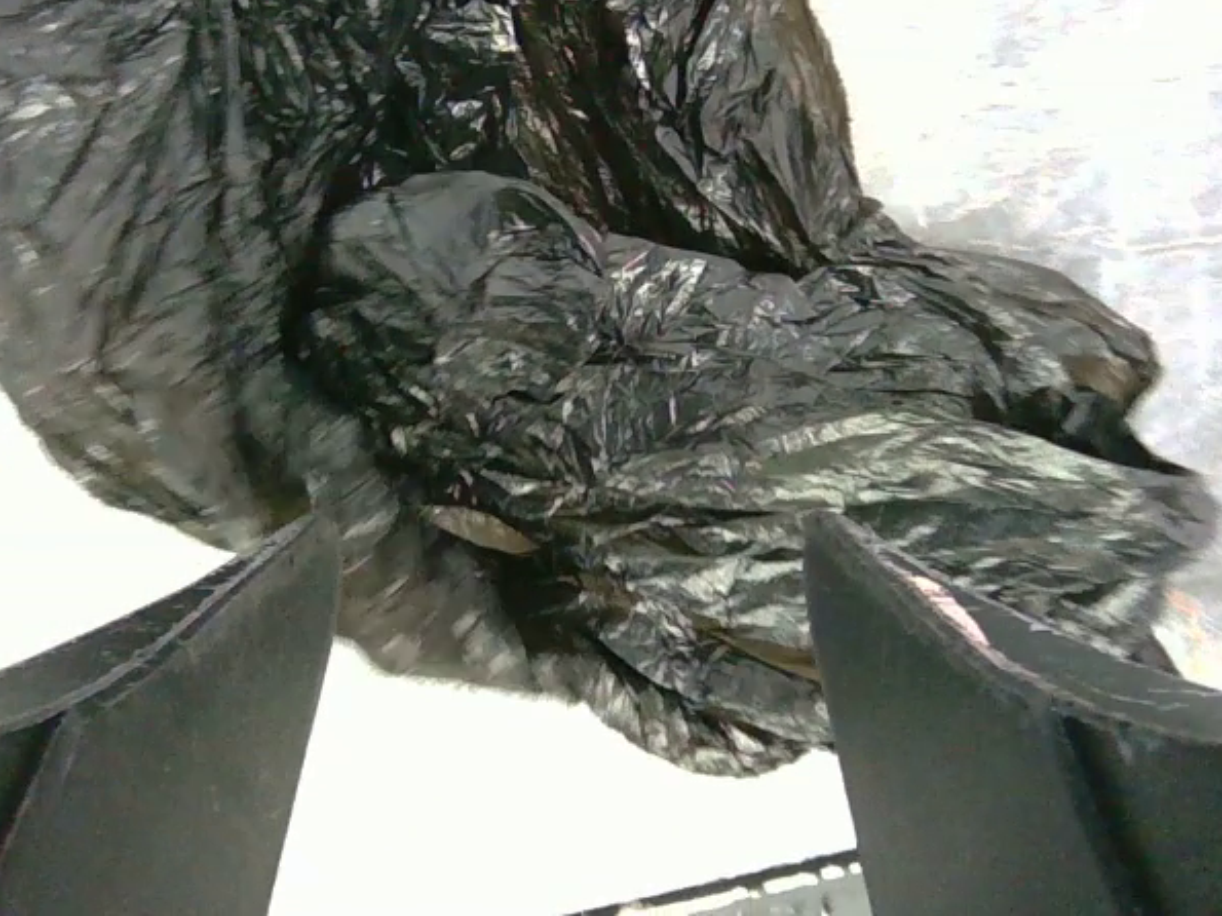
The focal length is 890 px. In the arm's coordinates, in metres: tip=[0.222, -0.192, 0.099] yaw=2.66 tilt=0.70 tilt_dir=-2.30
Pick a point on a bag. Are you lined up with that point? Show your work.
Bag: at (619, 341)
Spot straight below the gripper: (514, 448)
Error right in the picture ≈ 0.026 m
Error up in the picture ≈ 0.025 m
Picture right, in the arm's axes = (cos(yaw), sin(yaw)) = (cos(2.66), sin(2.66)) = (-0.886, 0.463)
Picture up, in the arm's axes = (-sin(yaw), cos(yaw)) = (-0.463, -0.886)
Move = error right × picture right + error up × picture up = 0.026 × (-0.886, 0.463) + 0.025 × (-0.463, -0.886) = (-0.035, -0.010) m
Target = tip + move = (0.222, -0.192) + (-0.035, -0.010) = (0.187, -0.202) m
Distance to move = √((-0.035)² + (-0.010)²) = 0.036 m
Lined up (within 0.02 m)? 0.036 ≥ 0.02, so no
